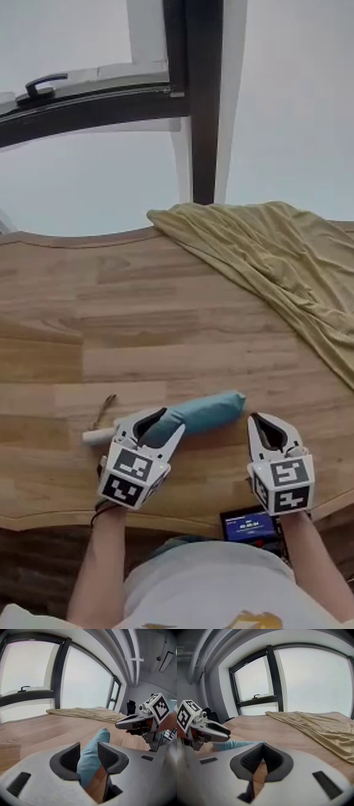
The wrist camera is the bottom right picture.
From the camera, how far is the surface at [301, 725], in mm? Approx. 274 millimeters.
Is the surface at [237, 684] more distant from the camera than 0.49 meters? Yep.
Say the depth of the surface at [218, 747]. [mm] Approx. 157 millimeters.
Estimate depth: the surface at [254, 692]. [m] Approx. 0.925 meters.
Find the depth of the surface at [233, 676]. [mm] Approx. 820 millimeters.
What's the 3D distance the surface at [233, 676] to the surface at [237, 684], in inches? Approx. 8.3 inches.
